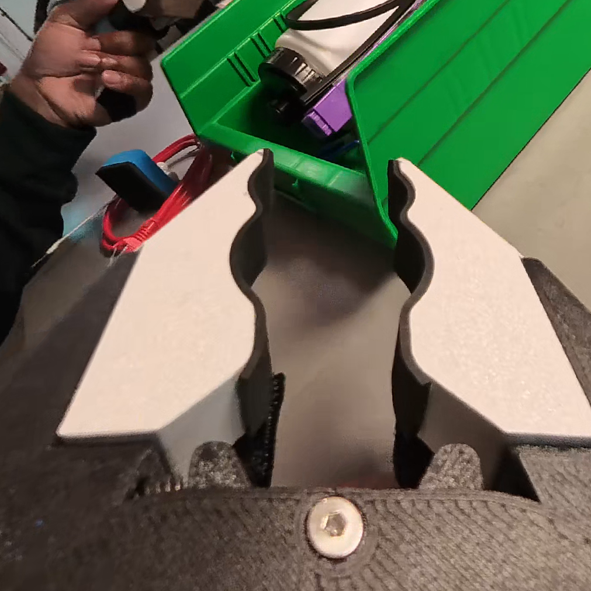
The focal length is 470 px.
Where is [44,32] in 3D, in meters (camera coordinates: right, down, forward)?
(-0.208, -0.223, 0.374)

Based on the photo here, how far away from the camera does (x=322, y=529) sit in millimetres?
59

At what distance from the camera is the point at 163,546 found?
5.7 cm

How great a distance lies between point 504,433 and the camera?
0.221 feet

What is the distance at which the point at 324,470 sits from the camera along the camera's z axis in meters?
0.190

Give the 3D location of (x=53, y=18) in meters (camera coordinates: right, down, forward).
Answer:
(-0.201, -0.233, 0.369)

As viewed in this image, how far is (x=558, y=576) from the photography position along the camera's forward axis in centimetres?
5.2

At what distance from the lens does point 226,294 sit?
87mm

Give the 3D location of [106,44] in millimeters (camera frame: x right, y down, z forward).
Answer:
(-158, -213, 373)

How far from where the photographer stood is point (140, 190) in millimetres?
391

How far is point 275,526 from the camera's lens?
0.057 m

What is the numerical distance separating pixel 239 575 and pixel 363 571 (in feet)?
0.041

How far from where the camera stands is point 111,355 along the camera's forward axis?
0.079 metres
